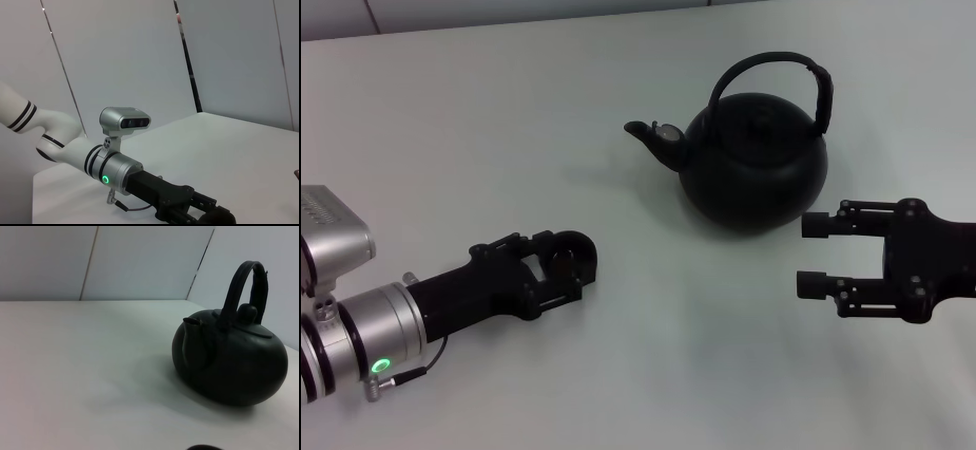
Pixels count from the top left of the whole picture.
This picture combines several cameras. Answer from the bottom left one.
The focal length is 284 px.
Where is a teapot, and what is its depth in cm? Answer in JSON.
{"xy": [231, 361], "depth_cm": 28.9}
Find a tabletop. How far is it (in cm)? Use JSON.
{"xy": [70, 380], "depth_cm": 27.4}
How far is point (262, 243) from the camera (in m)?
0.702
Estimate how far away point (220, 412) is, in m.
0.309
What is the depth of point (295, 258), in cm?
66.7
